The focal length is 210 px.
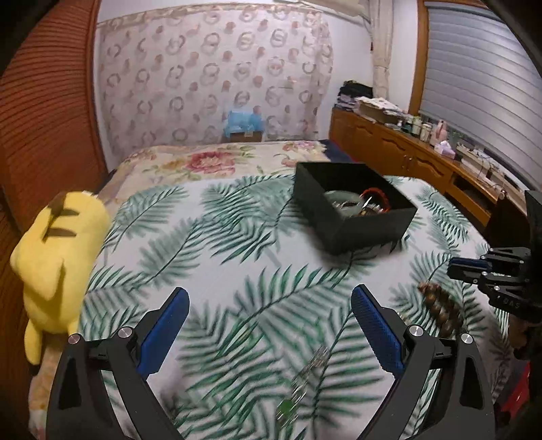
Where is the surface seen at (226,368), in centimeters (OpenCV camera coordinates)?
(-3.4, 10.6, 13.2)

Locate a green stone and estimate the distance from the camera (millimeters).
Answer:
(287, 407), 111 millimeters

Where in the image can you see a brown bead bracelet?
[440, 305]

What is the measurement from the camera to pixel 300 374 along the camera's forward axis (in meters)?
0.132

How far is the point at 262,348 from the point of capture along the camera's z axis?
14.8 centimetres

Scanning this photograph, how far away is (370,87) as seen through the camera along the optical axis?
1632mm

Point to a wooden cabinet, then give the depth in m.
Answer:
[407,159], 1.243 m

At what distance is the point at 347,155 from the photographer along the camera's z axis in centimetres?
126.8

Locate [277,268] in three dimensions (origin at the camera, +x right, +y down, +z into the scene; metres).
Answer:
(0.007, 0.039, 0.211)

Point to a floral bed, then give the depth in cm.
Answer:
[220, 159], 109.7 cm

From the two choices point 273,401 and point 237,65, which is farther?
point 237,65

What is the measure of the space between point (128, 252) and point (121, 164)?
1139 millimetres

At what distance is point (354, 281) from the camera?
202 mm

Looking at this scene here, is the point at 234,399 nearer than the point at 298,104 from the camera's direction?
Yes

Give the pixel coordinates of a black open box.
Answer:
[352,210]

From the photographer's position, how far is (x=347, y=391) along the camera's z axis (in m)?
0.119

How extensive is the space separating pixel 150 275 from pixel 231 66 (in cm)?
203.2

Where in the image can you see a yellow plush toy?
(58, 250)

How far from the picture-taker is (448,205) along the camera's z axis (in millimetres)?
355

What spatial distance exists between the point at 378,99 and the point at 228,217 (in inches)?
80.59

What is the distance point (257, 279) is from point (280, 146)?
1264mm

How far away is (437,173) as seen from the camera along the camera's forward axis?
100.8cm
